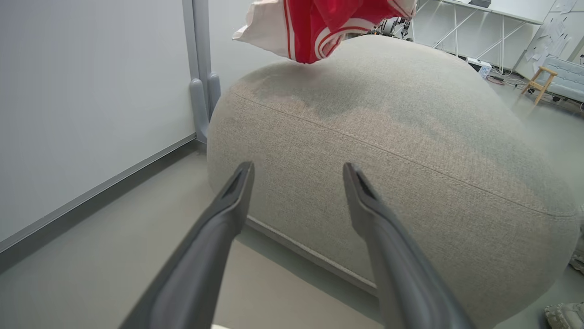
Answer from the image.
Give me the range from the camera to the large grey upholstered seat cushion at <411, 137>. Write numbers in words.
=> Twenty-eight centimetres.
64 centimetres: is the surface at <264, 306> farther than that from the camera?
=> Nope.
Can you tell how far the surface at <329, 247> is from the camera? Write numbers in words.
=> Thirty-five centimetres.
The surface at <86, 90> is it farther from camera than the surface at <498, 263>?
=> Yep.
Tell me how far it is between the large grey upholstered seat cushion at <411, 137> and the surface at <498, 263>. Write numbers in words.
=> Eighteen centimetres.
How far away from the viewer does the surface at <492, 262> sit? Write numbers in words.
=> Twenty-five centimetres.
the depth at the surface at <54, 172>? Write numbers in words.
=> Thirty-eight centimetres.
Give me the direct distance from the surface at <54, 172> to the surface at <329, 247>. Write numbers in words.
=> Fifty centimetres.
